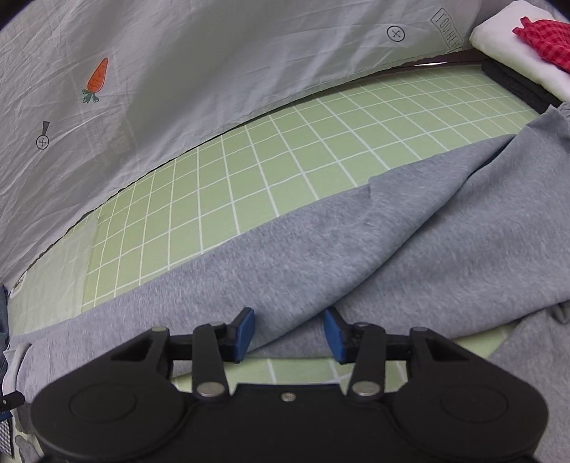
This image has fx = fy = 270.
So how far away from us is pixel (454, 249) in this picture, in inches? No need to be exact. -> 6
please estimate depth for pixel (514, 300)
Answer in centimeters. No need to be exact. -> 12
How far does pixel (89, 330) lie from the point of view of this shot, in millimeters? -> 194
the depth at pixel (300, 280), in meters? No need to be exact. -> 0.16
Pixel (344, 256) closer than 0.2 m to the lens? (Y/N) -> Y
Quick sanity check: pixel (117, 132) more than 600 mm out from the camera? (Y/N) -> N
